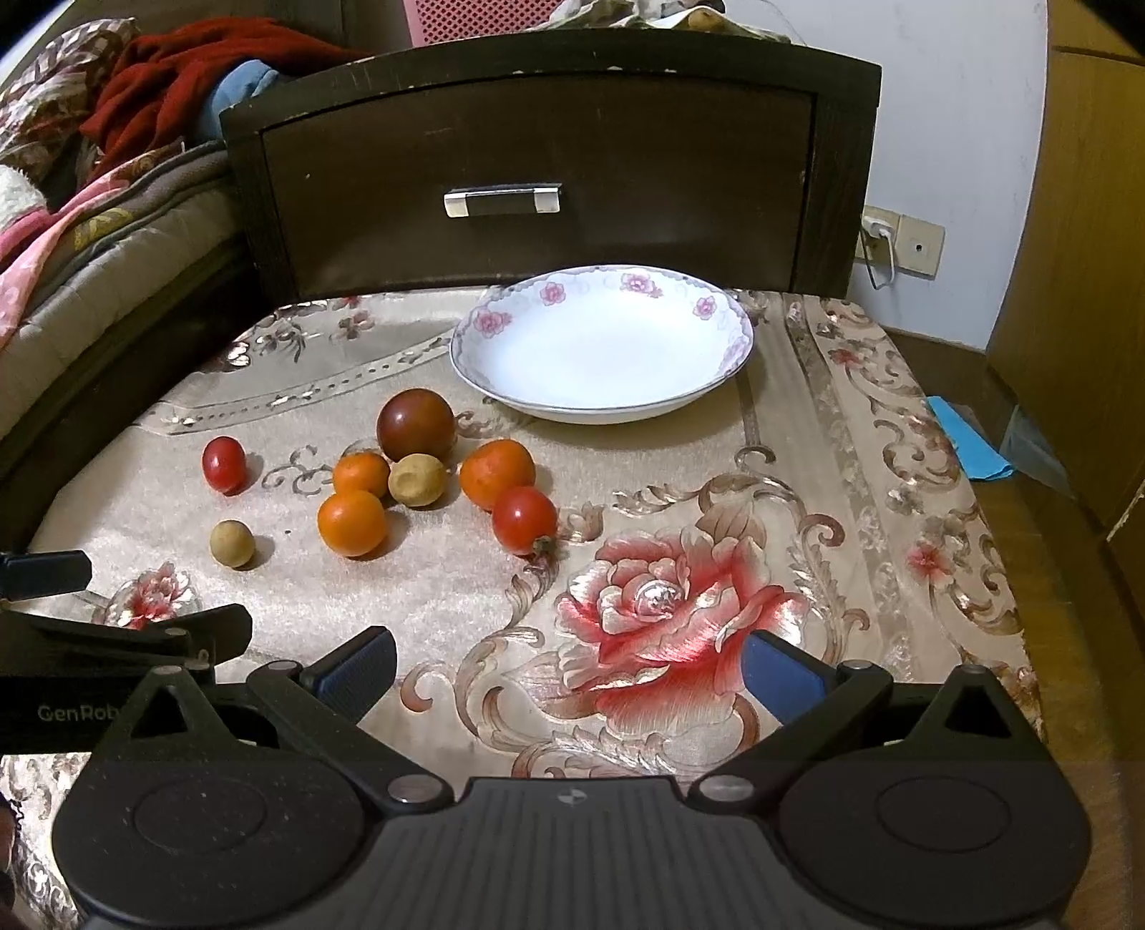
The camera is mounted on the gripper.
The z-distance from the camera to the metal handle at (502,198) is 34.5 cm.
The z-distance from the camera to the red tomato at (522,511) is 22.2 cm.
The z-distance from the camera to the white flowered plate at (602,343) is 34.1 cm.
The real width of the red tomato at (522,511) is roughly 2.8 cm.
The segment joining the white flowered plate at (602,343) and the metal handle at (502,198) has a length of 14.1 cm.
